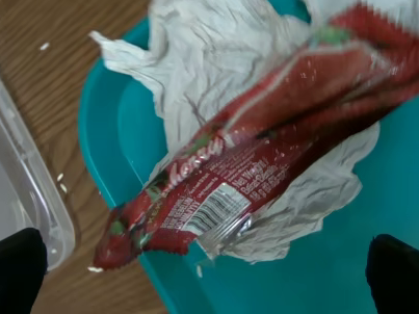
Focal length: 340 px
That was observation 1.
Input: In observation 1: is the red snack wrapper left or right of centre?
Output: right
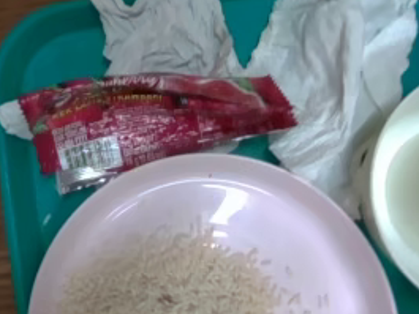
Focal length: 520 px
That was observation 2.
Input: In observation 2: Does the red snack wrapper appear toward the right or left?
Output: left
